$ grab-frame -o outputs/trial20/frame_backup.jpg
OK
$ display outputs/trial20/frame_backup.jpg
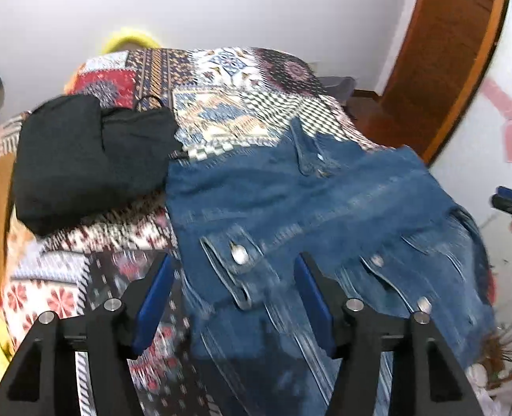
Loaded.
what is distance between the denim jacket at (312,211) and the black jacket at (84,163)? ~302 millimetres
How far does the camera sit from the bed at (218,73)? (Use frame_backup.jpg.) ~536 millimetres
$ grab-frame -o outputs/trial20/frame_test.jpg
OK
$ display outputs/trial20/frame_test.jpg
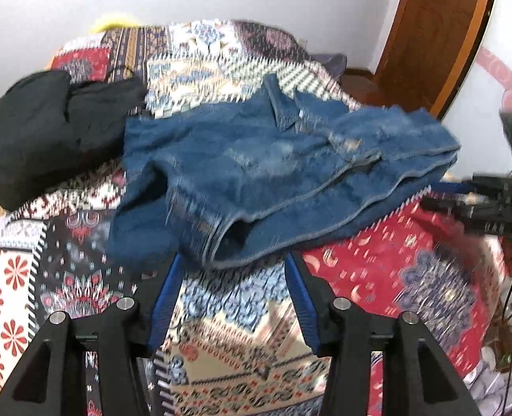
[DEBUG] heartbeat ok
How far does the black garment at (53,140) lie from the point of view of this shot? ~182 millimetres
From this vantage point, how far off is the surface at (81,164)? ~221 millimetres
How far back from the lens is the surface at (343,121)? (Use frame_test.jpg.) ~344 millimetres
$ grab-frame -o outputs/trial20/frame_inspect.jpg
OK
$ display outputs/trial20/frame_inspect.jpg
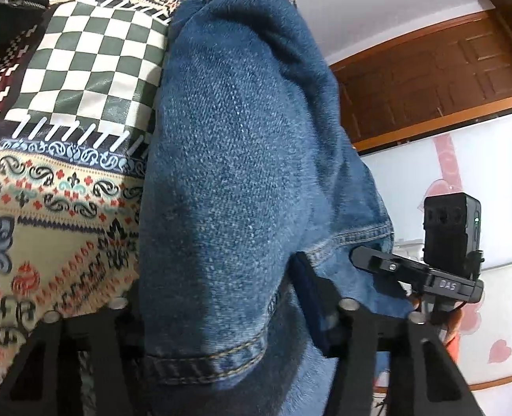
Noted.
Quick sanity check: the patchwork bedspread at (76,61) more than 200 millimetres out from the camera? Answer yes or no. no
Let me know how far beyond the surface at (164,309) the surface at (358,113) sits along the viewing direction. ~1603 millimetres
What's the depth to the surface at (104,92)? ~112 millimetres
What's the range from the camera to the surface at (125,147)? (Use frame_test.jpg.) ~247 millimetres
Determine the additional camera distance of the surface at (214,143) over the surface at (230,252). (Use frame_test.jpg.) ~95 millimetres
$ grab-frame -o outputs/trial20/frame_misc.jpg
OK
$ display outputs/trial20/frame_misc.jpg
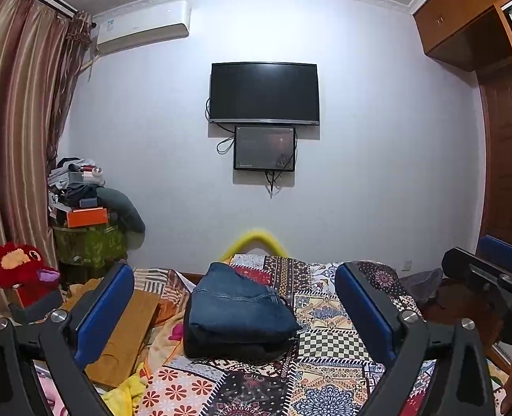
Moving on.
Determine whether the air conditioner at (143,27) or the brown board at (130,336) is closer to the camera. the brown board
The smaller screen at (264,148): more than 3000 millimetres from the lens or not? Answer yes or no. no
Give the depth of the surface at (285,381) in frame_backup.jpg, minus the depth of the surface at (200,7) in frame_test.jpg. -774 millimetres
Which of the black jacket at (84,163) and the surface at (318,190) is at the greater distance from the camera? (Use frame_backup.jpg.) the surface at (318,190)
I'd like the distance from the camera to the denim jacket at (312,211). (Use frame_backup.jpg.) ~327 millimetres
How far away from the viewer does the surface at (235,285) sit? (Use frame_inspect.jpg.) ~75 millimetres
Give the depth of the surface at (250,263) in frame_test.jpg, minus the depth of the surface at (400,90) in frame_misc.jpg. -1217 millimetres
